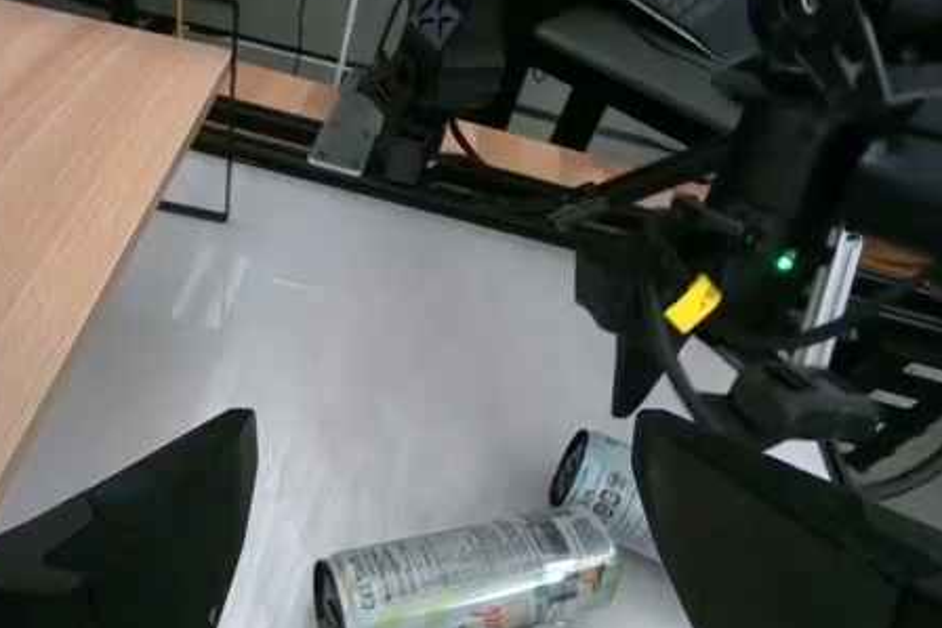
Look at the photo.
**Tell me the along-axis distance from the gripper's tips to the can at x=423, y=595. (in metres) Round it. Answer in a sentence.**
Projected onto the approach axis, the distance from the fingertips to the can at x=423, y=595 comes to 0.16 m.

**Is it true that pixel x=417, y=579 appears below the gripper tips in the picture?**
Yes.

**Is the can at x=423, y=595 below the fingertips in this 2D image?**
Yes.

